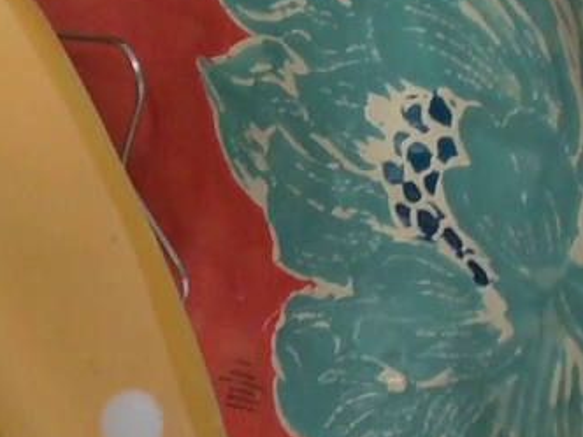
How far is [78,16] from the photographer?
21.9 cm

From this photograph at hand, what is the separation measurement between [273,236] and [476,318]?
2.85 inches

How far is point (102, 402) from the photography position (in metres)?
0.07

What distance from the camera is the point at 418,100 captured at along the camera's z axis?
0.16 metres

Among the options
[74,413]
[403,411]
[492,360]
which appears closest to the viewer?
[74,413]

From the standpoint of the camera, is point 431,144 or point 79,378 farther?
point 431,144

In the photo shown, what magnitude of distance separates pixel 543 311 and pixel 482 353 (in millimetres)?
25

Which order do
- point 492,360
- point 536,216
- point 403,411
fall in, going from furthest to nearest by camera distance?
point 403,411 > point 492,360 > point 536,216

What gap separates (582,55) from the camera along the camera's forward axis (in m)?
0.12

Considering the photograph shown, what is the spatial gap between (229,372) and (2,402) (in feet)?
0.62

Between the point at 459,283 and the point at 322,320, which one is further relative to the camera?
the point at 322,320

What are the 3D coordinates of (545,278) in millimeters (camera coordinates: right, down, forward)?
(56, 13, 146)

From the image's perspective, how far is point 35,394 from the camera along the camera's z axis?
0.215 feet

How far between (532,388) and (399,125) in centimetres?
7.0

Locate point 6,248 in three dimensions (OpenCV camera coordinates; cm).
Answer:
(-2.7, 0.3, 6.7)

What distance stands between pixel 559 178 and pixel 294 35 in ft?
0.26

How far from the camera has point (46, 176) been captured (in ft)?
0.23

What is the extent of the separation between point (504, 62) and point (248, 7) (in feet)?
0.25

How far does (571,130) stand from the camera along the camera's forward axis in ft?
0.42

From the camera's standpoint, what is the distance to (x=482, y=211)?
0.16 m

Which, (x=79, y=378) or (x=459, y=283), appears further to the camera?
(x=459, y=283)

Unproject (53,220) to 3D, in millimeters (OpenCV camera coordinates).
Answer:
(-23, 0, 71)

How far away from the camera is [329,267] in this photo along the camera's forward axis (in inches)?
7.93
